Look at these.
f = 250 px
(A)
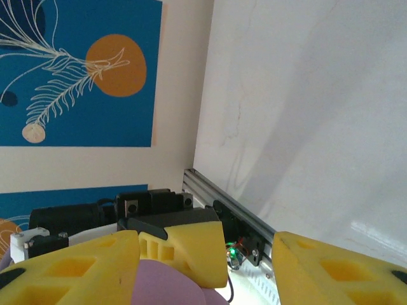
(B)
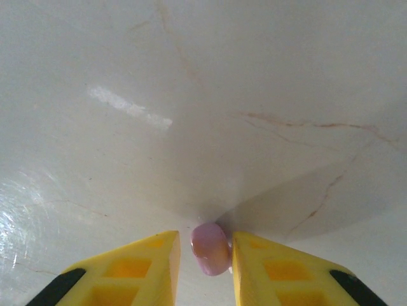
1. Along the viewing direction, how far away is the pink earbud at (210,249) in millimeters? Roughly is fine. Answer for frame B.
About 91 millimeters from the camera.
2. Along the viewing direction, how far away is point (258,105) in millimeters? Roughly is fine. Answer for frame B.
73 millimeters from the camera.
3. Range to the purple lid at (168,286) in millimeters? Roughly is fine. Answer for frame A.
About 106 millimeters from the camera.
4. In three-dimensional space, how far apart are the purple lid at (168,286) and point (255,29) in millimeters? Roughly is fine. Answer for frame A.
It's about 554 millimeters.
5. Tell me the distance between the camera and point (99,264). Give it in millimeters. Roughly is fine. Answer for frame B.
Estimated at 66 millimeters.
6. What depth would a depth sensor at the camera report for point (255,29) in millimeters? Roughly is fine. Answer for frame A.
538 millimeters from the camera.
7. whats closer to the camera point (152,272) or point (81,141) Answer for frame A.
Going with point (152,272).
